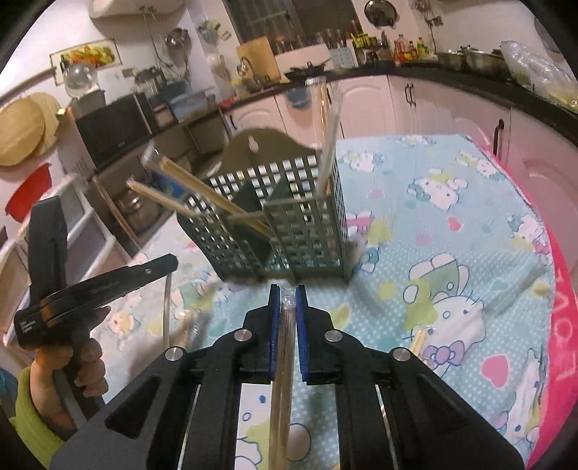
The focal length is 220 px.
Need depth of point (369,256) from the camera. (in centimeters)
It's roughly 24.1 cm from the lens.
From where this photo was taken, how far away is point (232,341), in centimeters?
7.3 cm, roughly.
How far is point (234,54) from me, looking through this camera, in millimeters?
Close to 1531 mm.
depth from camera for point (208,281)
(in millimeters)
296 mm.
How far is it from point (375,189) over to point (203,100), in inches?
About 61.5 in.
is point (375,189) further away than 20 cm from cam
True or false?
true
